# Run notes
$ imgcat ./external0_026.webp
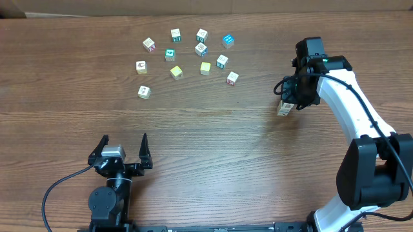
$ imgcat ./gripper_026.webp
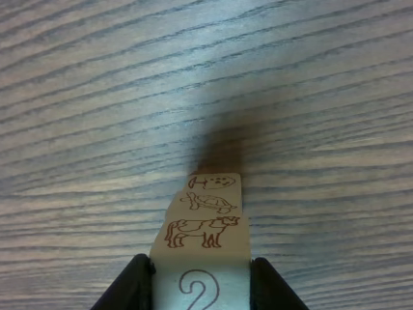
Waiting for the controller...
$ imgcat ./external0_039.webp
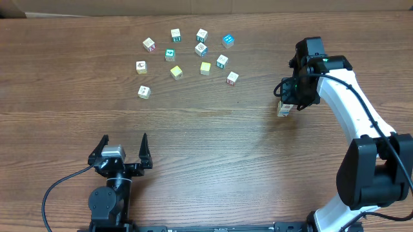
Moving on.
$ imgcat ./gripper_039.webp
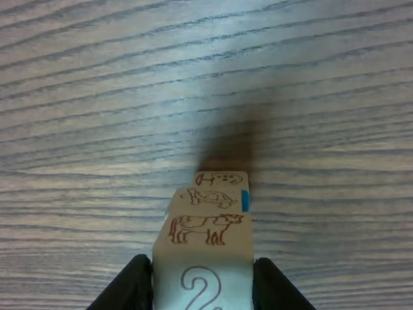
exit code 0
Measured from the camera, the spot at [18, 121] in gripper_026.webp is 0.180 m away.
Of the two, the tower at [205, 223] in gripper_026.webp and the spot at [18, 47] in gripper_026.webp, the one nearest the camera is the tower at [205, 223] in gripper_026.webp.
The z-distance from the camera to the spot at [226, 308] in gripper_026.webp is 0.086 m.
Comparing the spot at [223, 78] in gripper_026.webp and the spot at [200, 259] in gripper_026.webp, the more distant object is the spot at [223, 78] in gripper_026.webp.
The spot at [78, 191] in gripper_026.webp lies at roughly 0.187 m from the camera.
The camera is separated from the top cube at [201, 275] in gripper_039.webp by 0.089 m.
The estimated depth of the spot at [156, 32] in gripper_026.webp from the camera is 0.163 m.
